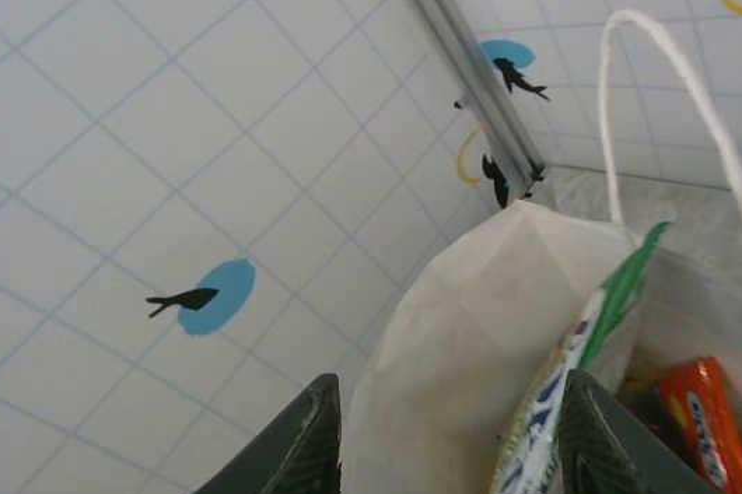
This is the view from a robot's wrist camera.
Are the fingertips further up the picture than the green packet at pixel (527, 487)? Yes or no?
Yes

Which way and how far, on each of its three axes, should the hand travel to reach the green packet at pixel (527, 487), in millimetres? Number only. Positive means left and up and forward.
[-27, -97, +55]

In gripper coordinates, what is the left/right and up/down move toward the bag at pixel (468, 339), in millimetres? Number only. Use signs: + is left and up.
[-11, -120]

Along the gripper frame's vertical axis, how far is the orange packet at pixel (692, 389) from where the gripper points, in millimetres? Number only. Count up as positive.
-119

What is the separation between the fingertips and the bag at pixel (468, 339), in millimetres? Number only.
200

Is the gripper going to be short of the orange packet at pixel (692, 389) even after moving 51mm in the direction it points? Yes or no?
Yes

